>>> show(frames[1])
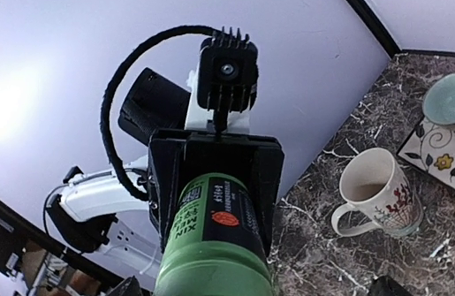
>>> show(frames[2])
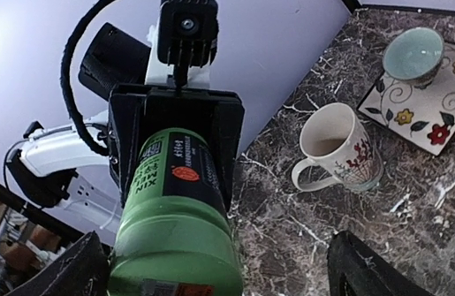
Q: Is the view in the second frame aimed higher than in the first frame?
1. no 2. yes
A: 1
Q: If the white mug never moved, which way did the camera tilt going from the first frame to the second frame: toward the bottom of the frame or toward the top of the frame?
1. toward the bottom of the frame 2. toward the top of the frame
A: 1
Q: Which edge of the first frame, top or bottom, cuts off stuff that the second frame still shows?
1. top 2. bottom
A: 2
